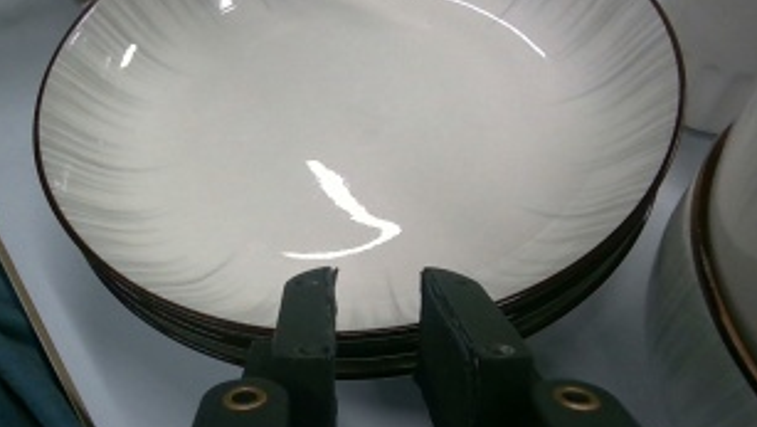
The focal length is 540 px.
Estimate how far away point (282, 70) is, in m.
0.197
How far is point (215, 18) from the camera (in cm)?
20.0
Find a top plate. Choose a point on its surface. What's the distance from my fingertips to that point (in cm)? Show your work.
Where the fingertips would meet: at (375, 312), depth ≈ 11.2 cm
Top plate: at (380, 132), depth ≈ 18.2 cm
Ahead = object depth − fingertip depth = 18.2 − 11.2 = 7.0 cm
Right of the fingertips ≈ 0.7 cm
Down from the fingertips ≈ -5.7 cm
Distance = √(ahead² + right² + down²) = √(7.0² + 0.7² + (-5.7)²) = 9.1 cm
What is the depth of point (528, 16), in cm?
18.3
